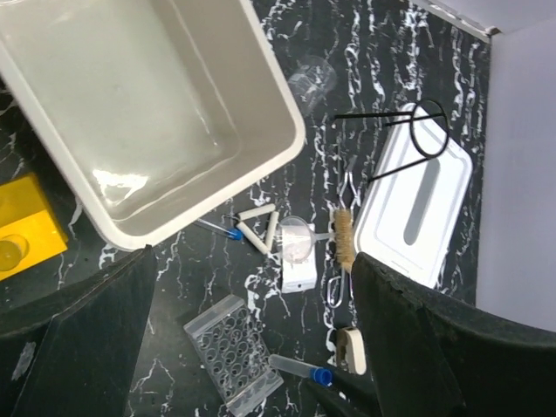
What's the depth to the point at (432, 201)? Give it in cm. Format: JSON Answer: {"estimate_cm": 68.7}
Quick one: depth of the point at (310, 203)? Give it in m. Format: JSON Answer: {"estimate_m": 0.561}
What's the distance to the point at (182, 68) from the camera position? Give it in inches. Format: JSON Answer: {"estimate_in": 17.5}
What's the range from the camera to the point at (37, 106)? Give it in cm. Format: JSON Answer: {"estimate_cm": 25.1}
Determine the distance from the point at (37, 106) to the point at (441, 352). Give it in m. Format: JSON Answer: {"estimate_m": 0.283}
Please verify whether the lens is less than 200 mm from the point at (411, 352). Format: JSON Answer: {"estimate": true}
